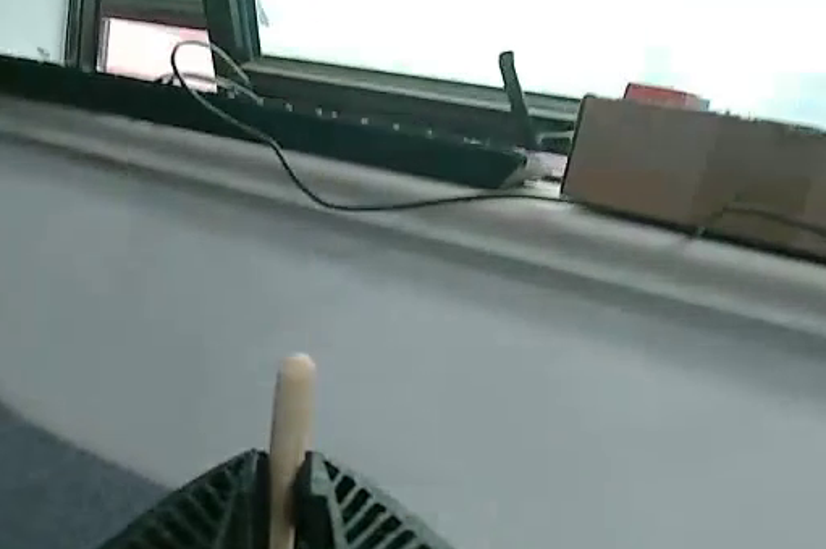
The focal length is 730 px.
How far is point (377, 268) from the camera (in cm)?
43.5
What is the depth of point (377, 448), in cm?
46.1
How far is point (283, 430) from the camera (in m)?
0.127
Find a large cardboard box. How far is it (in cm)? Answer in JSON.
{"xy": [745, 178], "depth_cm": 30.6}
